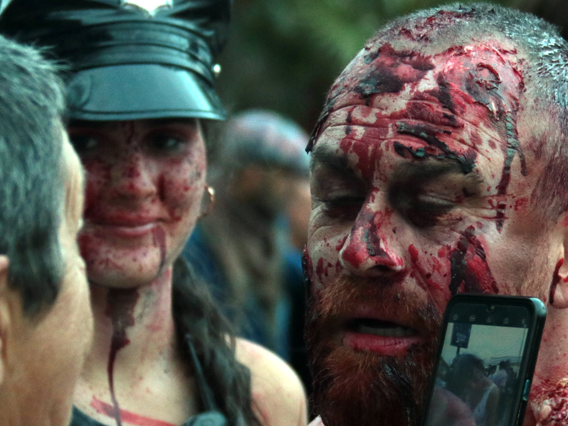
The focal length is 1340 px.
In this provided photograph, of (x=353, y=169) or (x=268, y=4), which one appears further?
(x=268, y=4)

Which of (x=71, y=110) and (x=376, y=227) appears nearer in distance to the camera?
(x=376, y=227)

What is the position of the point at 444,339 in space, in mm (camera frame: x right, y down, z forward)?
(209, 164, 1732)

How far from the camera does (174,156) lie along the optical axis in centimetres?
252

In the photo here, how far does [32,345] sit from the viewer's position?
1.48m

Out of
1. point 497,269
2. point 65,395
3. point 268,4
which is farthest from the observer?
point 268,4

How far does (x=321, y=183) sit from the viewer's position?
6.50ft

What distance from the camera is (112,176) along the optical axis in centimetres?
245

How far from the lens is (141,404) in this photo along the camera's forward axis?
8.17ft

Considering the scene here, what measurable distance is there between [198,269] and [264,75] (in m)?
15.3

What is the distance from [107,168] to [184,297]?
1.16 ft

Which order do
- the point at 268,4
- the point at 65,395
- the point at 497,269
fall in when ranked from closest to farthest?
the point at 65,395, the point at 497,269, the point at 268,4

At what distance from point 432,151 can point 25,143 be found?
64 cm

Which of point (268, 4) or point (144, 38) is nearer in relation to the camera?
point (144, 38)

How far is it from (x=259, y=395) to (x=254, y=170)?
11.3ft

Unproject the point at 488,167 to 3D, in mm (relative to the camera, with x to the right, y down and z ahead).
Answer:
(286, -65, 1873)

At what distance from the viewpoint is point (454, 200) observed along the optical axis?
187cm

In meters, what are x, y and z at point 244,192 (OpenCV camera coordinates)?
(-0.17, -0.09, 6.00)

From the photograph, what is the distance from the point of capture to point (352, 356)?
1885 millimetres

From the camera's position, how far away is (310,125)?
683 inches

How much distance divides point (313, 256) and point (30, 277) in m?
0.60

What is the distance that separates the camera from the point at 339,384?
1.89 metres

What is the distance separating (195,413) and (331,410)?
701 millimetres
